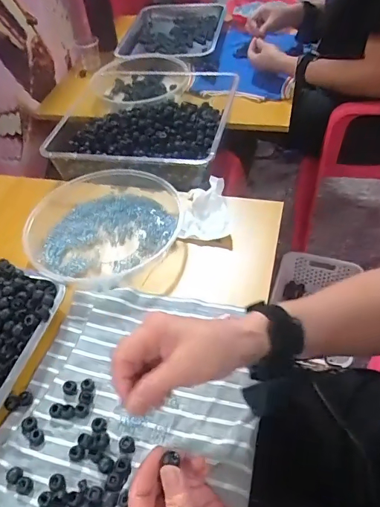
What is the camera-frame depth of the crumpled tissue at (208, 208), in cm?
63.4
